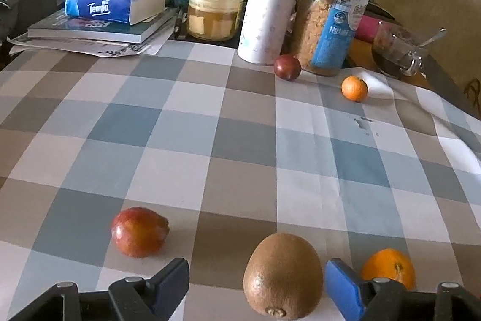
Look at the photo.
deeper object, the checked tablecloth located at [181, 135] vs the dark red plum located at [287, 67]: The dark red plum.
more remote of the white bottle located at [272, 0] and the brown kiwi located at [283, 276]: The white bottle.
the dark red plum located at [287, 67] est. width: 37 mm.
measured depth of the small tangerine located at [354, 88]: 402 mm.
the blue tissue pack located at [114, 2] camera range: 387 mm.
